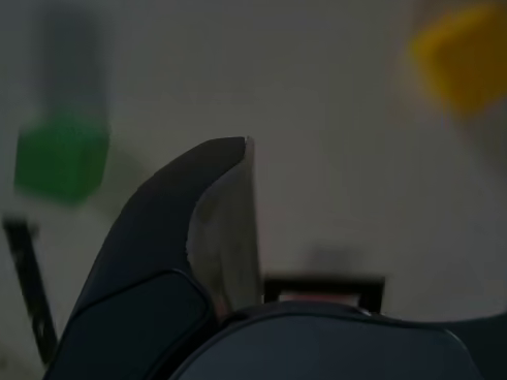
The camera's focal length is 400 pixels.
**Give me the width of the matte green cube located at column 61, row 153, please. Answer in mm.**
53 millimetres

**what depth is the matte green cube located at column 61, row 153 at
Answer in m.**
0.237 metres

